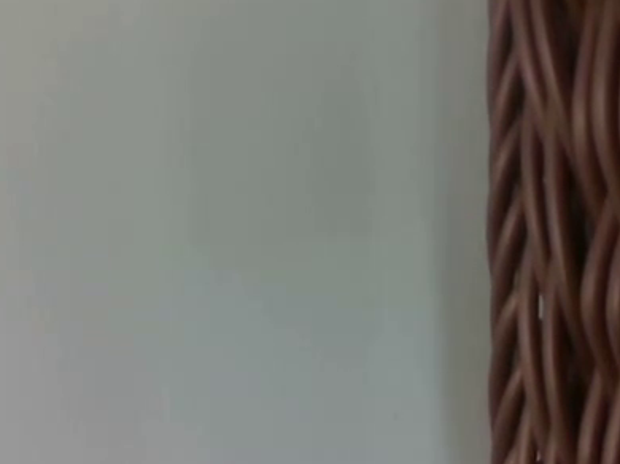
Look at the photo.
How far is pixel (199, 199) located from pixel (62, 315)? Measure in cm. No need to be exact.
Just about 4 cm.
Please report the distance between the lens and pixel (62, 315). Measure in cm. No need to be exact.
24 cm, roughly.
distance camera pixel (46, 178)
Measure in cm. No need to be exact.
23 cm.
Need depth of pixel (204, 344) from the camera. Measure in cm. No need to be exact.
It's roughly 25 cm from the lens.
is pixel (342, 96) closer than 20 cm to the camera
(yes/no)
no
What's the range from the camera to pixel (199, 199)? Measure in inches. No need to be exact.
Maybe 10 in.
